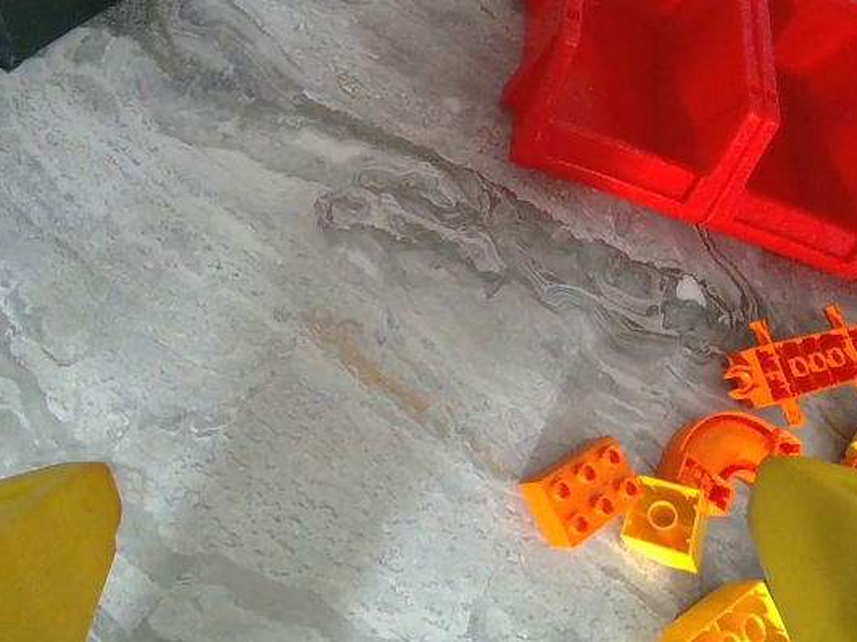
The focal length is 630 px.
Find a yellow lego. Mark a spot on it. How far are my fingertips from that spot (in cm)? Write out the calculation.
Where the fingertips would meet: pixel (430, 495), depth ≈ 9.3 cm
Yellow lego: pixel (666, 522), depth ≈ 29.6 cm
Ahead = object depth − fingertip depth = 29.6 − 9.3 = 20.3 cm
Right of the fingertips ≈ 11.4 cm
Down from the fingertips ≈ 9.0 cm
Total distance = √(ahead² + right² + down²) = √(20.3² + 11.4² + 9.0²) = 25.0 cm
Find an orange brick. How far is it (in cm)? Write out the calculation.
Pixel: (587, 489)
Opposite edges: (537, 521), (629, 465)
Span in pixels = √((629 − 537)² + (521 − 465)²) = 108 px
True span ≈ 5.1 cm
Depth = focal length × true span ÷ span in pixels = 630 × 5.1 ÷ 108 = 29.8 cm
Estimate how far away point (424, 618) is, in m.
0.26
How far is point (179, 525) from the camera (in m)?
0.24
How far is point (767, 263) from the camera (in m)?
0.41
